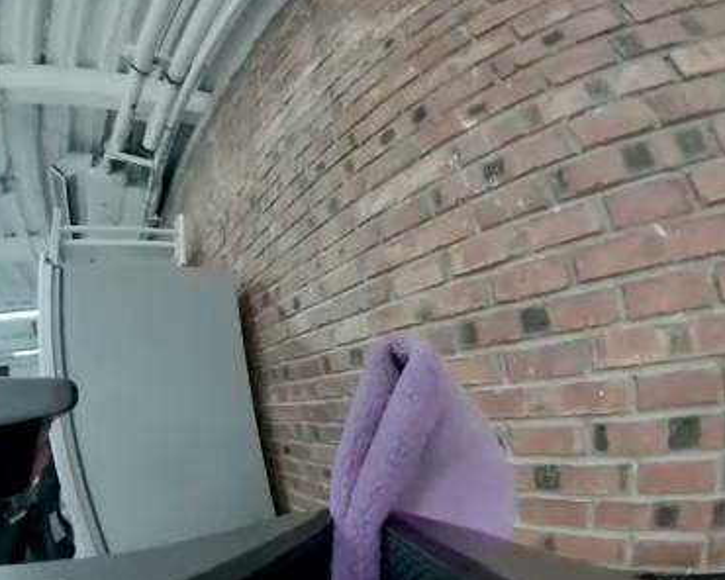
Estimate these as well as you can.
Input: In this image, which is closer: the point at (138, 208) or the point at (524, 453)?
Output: the point at (524, 453)
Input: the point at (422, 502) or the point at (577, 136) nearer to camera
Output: the point at (422, 502)
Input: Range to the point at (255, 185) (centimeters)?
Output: about 98.2 centimeters
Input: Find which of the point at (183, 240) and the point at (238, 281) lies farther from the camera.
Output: the point at (183, 240)
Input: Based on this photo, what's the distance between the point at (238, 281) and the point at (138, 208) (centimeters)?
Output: about 155.3 centimeters
